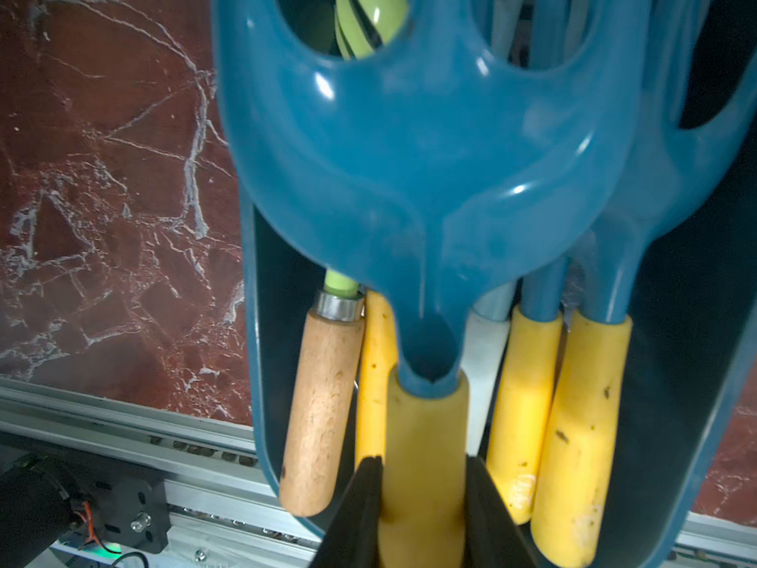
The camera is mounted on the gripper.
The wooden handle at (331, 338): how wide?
2.2cm.
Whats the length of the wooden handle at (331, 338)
7.8cm.
